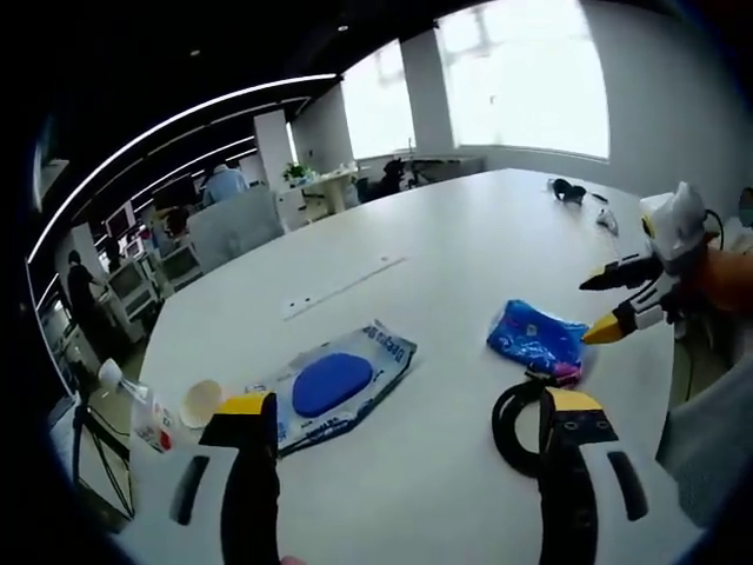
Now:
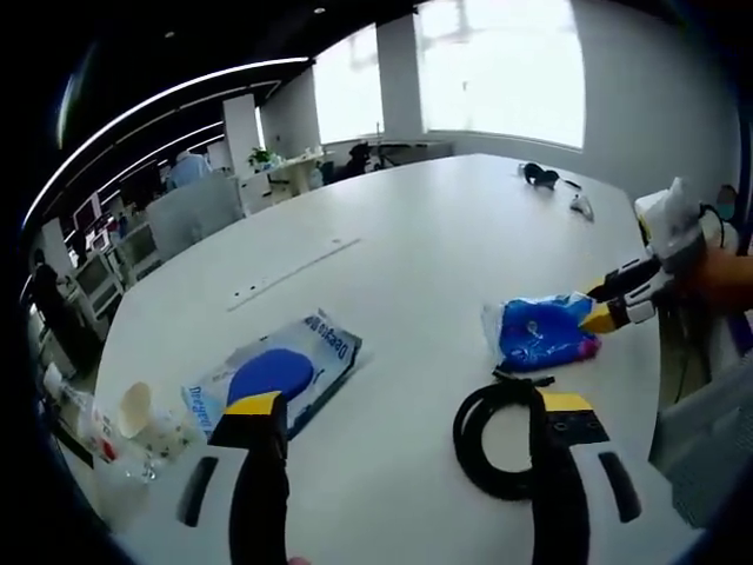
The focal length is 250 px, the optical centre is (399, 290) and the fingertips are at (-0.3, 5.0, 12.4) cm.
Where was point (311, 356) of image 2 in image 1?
[370, 359]
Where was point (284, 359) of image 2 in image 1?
[345, 362]
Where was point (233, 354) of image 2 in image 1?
[296, 358]
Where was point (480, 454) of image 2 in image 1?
[517, 443]
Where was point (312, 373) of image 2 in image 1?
[371, 374]
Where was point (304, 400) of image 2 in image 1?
[365, 396]
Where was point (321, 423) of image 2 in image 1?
[379, 417]
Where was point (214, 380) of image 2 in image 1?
[279, 380]
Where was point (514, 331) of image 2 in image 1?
[543, 337]
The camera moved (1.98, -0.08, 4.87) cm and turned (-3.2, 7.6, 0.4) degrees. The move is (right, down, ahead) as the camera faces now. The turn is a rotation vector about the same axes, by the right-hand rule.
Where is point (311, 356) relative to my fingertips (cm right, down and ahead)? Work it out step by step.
In image 1: (370, 359)
Lens distortion: too large to triangulate
Estimated depth ~ 26.0 cm
Right of the camera ~ -9.9 cm
Down from the camera ~ 7.4 cm
Offset = (right, down, depth) - fingertips = (-9.9, 7.4, 26.0) - (-0.3, 5.0, 12.4) = (-9.6, 2.4, 13.6) cm
Between the fingers? no
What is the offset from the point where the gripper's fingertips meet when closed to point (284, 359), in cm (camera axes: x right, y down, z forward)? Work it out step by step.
In image 1: (345, 362)
Lens distortion: too large to triangulate
Estimated depth ~ 24.9 cm
Right of the camera ~ -12.9 cm
Down from the camera ~ 7.7 cm
Offset = (right, down, depth) - fingertips = (-12.9, 7.7, 24.9) - (-0.3, 5.0, 12.4) = (-12.6, 2.7, 12.5) cm
Between the fingers? no
